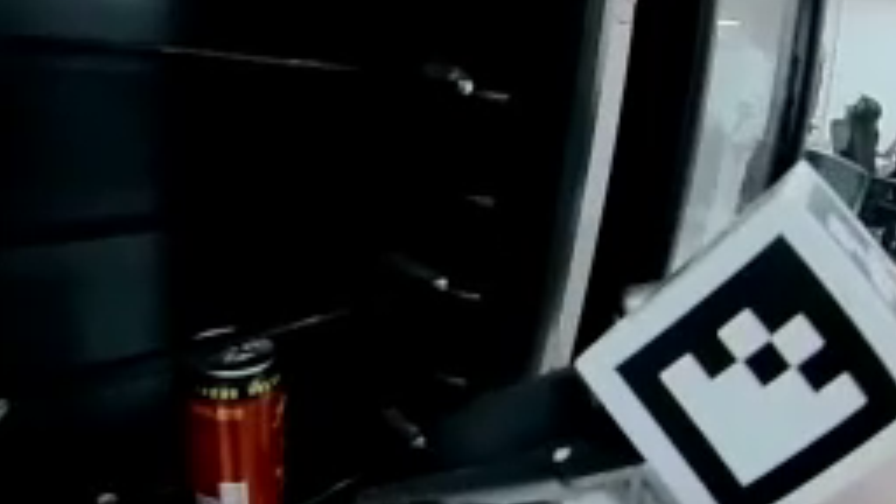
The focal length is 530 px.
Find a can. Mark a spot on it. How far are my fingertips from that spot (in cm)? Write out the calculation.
Where the fingertips would meet: pixel (432, 495), depth ~ 11.0 cm
Can: pixel (239, 432), depth ~ 29.0 cm
Ahead = object depth - fingertip depth = 29.0 - 11.0 = 18.0 cm
Right of the fingertips ~ -9.8 cm
Down from the fingertips ~ 5.1 cm
Distance = sqrt(ahead**2 + right**2 + down**2) = sqrt(18.0**2 + (-9.8)**2 + 5.1**2) = 21.1 cm
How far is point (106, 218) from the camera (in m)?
0.419
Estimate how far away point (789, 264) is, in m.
0.101
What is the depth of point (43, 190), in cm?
37.8
